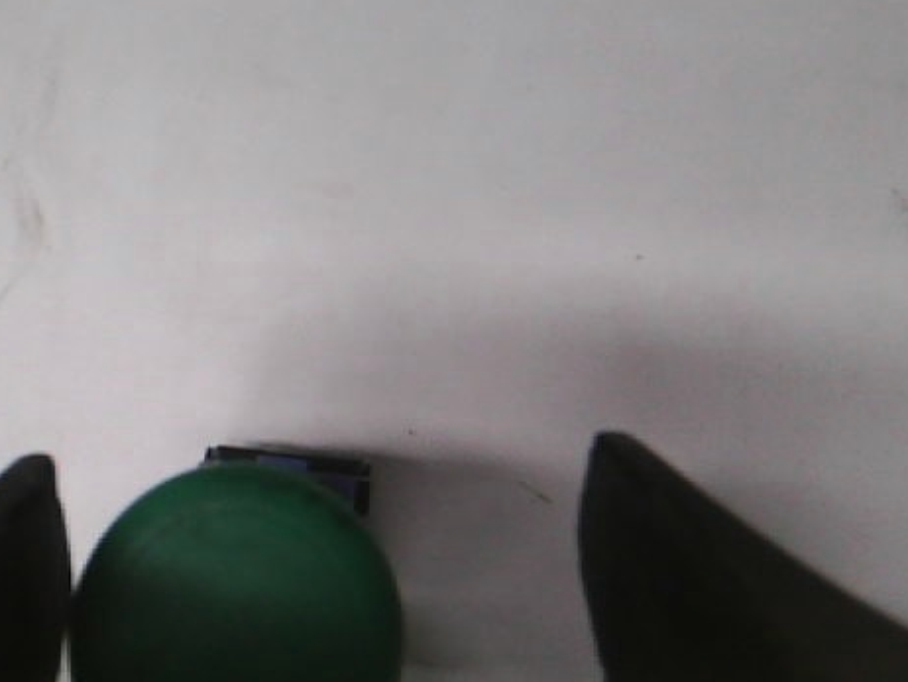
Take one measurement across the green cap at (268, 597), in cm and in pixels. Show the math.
Physical size: about 3.8 cm
Edge pixels: (75, 597), (399, 597)
Size in pixels = 399 - 75 = 324 px
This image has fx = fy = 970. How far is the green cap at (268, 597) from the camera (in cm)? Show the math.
Depth = focal length * physical size / size in pixels = 970 * 3.8 / 324 = 11.4 cm
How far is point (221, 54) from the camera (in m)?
0.204
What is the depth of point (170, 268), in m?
0.196
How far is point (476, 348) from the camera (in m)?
0.191
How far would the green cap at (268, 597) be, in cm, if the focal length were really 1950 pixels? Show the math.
Depth = focal length * physical size / size in pixels = 1950 * 3.8 / 324 = 22.9 cm
